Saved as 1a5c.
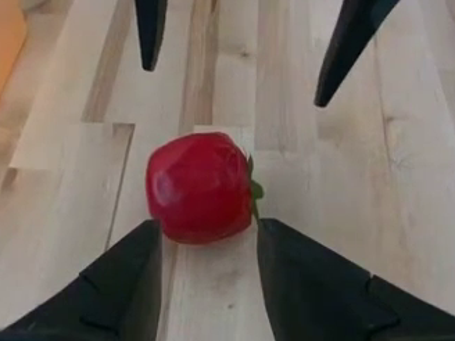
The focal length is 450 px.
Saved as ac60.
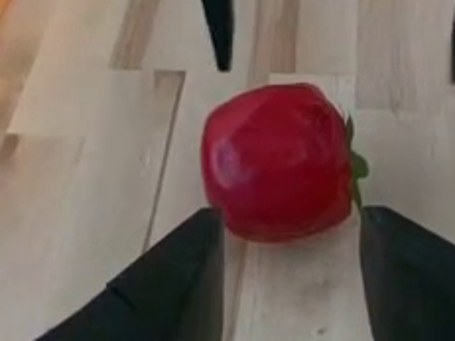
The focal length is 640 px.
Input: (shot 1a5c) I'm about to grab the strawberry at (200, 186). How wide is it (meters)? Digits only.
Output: 0.059
